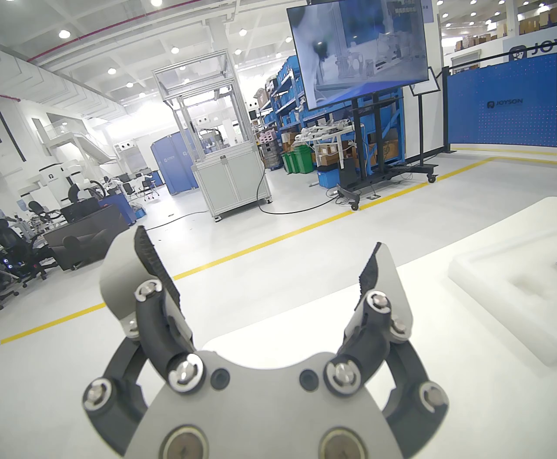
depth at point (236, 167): 2.95 metres
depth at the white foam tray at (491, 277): 0.33 metres
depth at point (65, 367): 1.32 metres
